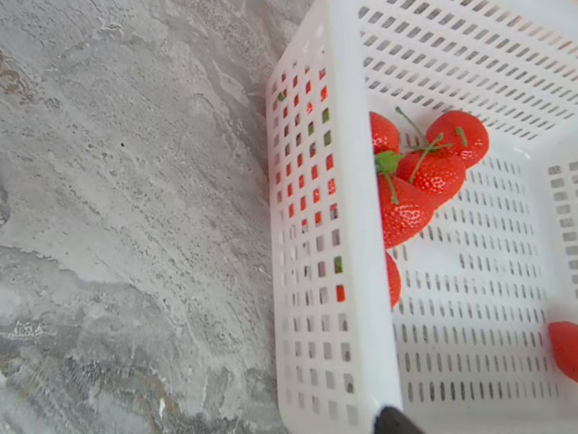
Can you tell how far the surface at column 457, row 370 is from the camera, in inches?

Somewhere near 13.8 in.

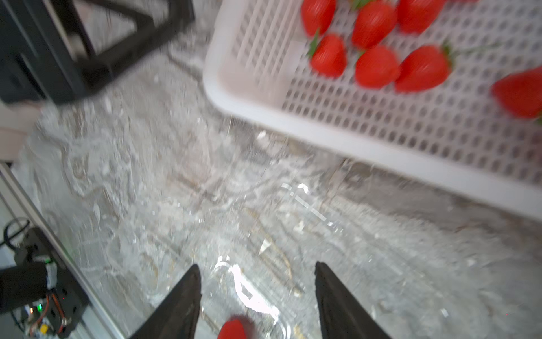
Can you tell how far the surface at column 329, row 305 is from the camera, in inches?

Somewhere near 3.2 in.

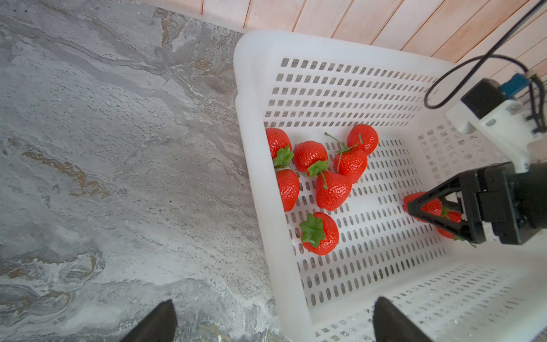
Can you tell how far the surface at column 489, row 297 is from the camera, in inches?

Somewhere near 8.2 in.

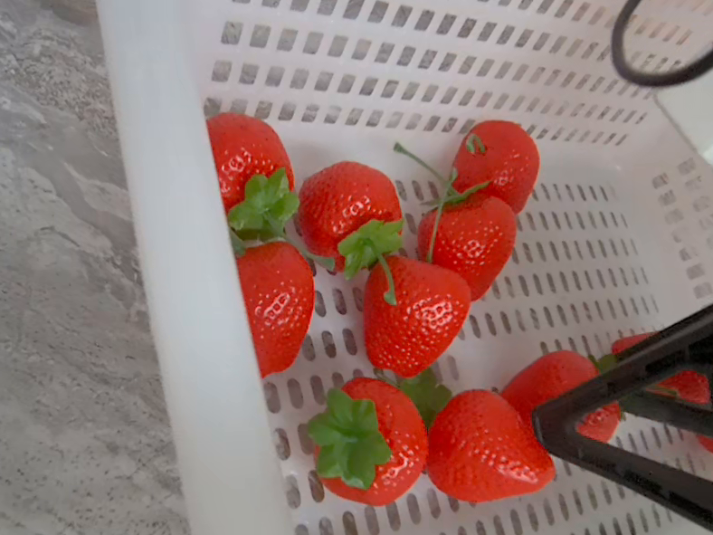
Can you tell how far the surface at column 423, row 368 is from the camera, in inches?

Somewhere near 9.1 in.

